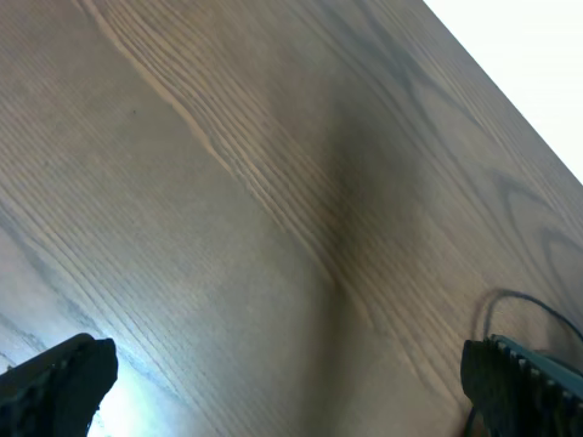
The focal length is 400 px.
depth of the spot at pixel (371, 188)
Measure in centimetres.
Roughly 45.3 cm from the viewpoint.
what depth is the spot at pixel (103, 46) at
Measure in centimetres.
Maybe 40.8 cm.
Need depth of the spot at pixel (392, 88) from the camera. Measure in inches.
19.1 in, roughly.
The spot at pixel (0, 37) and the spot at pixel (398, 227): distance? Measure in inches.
Just about 18.0 in.
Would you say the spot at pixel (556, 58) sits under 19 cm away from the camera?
nope
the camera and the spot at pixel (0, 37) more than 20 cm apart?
yep
